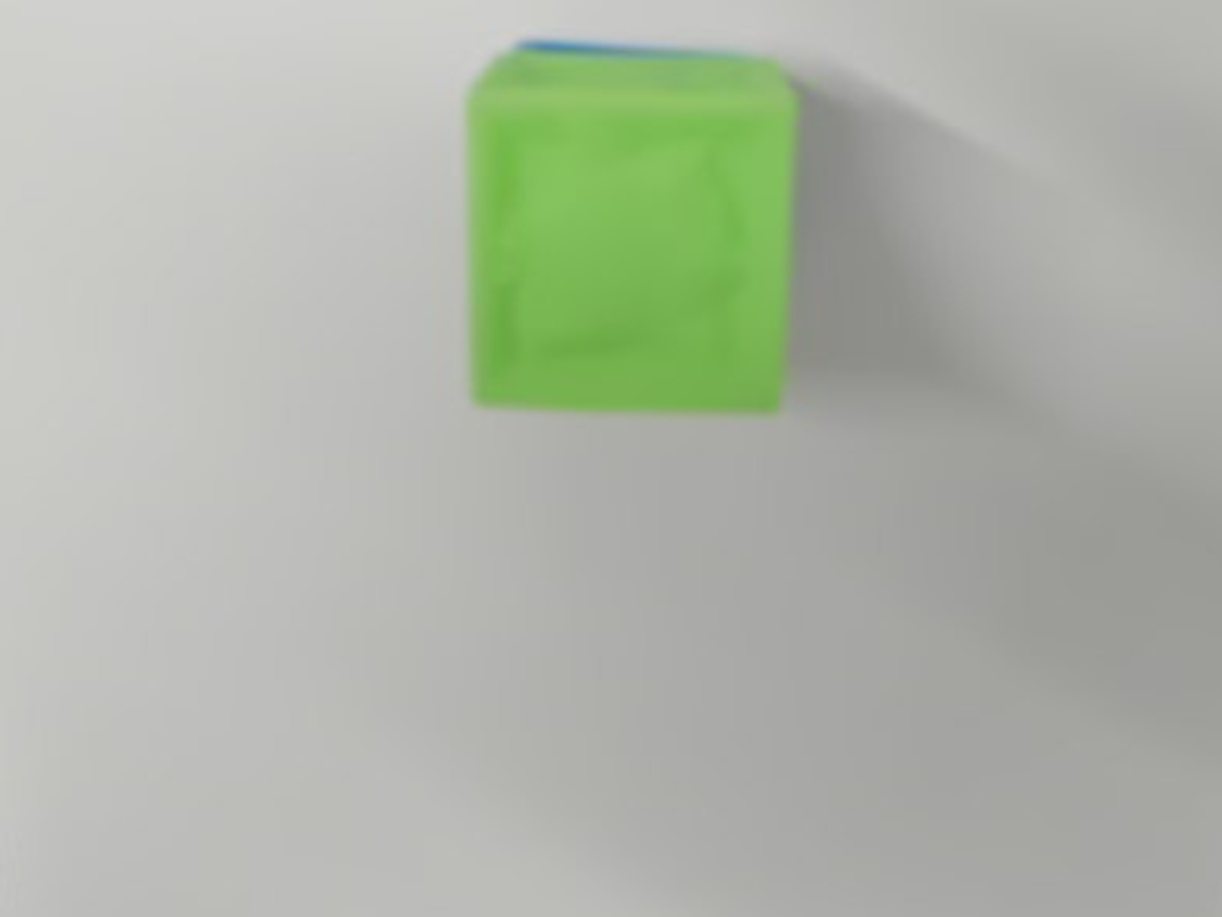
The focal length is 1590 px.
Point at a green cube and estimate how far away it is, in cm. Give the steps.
Location: (631, 168)
Edge pixels: (473, 226), (788, 226)
Apparent size = 788 - 473 = 315 px
Real size ~ 5.2 cm
Depth = focal length * real size / apparent size = 1590 * 5.2 / 315 = 26.2 cm
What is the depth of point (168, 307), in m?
0.371
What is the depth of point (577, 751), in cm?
40.2
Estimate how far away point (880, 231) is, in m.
0.366
